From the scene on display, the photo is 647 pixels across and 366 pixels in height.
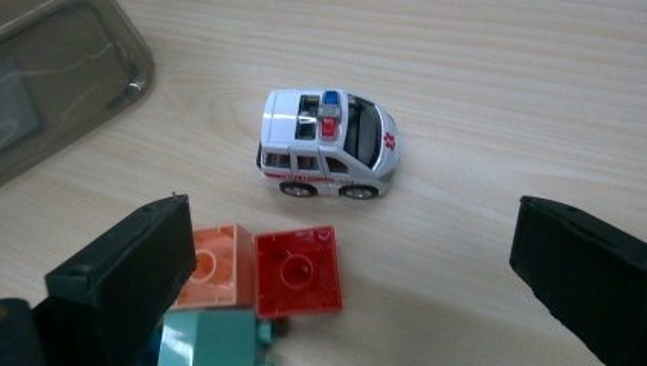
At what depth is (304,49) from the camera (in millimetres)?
196

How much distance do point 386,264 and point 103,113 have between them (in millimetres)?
182

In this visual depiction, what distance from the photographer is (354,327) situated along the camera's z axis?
13.8 cm

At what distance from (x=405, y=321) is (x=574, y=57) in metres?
0.16

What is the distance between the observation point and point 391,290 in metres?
0.14

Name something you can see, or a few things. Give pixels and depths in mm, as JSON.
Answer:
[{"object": "orange brick", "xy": [212, 267], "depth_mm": 131}, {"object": "red brick", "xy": [298, 270], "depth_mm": 131}, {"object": "white toy ambulance", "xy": [327, 144], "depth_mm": 128}]

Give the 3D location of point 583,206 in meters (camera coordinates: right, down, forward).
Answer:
(0.115, 0.011, 0.145)

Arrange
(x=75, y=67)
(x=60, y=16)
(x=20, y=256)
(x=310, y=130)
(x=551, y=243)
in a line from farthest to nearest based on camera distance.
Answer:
(x=60, y=16)
(x=75, y=67)
(x=20, y=256)
(x=310, y=130)
(x=551, y=243)

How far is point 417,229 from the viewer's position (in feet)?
0.49

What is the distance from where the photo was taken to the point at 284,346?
13.8 centimetres

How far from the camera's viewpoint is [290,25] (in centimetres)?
20.4

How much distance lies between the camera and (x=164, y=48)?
21.0 cm

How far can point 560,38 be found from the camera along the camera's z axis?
179 millimetres

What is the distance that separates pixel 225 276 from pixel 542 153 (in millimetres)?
153

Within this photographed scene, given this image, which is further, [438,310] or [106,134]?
[106,134]

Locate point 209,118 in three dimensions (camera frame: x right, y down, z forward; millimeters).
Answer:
(-63, -36, 185)

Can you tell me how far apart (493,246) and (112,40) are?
0.26 metres

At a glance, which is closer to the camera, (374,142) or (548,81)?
(374,142)
